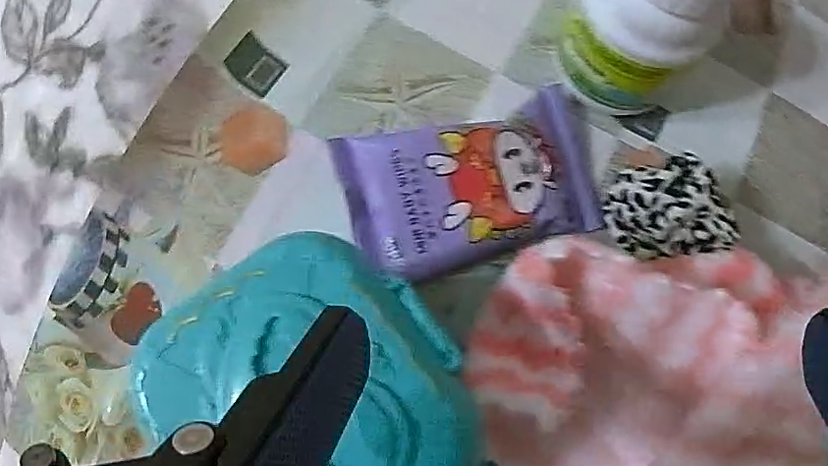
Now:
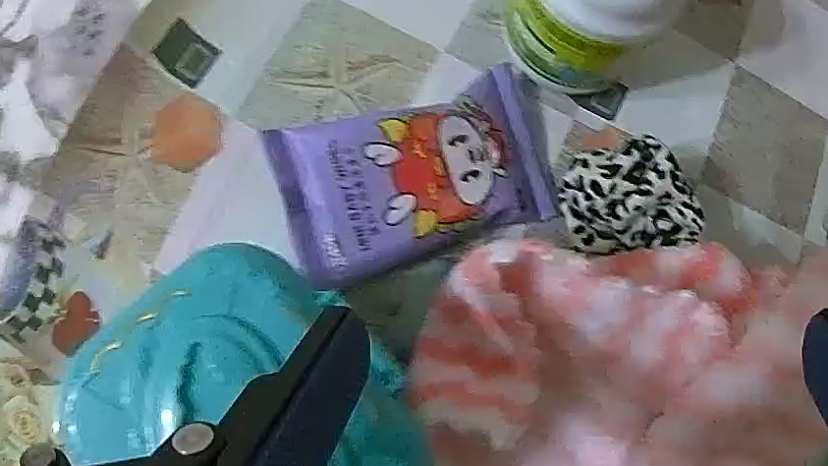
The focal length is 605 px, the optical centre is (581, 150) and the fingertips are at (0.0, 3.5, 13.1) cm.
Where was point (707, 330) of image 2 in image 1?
[739, 327]
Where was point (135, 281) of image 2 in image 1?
[197, 274]
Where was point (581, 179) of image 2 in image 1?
[626, 192]
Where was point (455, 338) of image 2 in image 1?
[507, 330]
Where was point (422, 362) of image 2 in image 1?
[476, 352]
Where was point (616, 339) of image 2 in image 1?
[655, 334]
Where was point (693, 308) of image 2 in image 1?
[726, 306]
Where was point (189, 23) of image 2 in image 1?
[258, 37]
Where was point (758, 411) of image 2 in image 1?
[785, 404]
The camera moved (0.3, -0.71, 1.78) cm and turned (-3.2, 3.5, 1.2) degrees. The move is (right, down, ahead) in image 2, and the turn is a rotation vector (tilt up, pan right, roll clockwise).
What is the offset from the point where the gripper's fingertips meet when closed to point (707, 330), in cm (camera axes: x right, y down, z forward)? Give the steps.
In image 1: (739, 327)
Lens distortion: small
With the camera's turn undone = (739, 327) rotated by (3.2, -3.5, -1.2) degrees = (701, 286)
Disparity in y = 286 − 330 = -44 px
Pixels from centre = 286 − 150 = 136 px
Depth = (focal length × move down − pixels from centre × move ahead) ÷ disparity = (605 × (-0.71) − 136 × 1.78) ÷ (-44) = (-429.55 − 242.08) ÷ (-44) = -671.63 ÷ (-44) = 15.3 cm
Right of the camera ≈ 3.3 cm
Down from the camera ≈ 4.8 cm
From the fingertips = (right, down, depth) − fingertips = (3.3, 4.8, 15.3) − (0.0, 3.5, 13.1) = (3.3, 1.3, 2.2) cm
Between the fingers? no
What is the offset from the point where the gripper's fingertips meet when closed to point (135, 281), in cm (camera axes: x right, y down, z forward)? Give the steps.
In image 1: (197, 274)
Lens distortion: too large to triangulate
Depth ≈ 17.4 cm
Right of the camera ≈ -16.4 cm
Down from the camera ≈ 4.8 cm
From the fingertips = (right, down, depth) − fingertips = (-16.4, 4.8, 17.4) − (0.0, 3.5, 13.1) = (-16.4, 1.3, 4.3) cm
Between the fingers? no
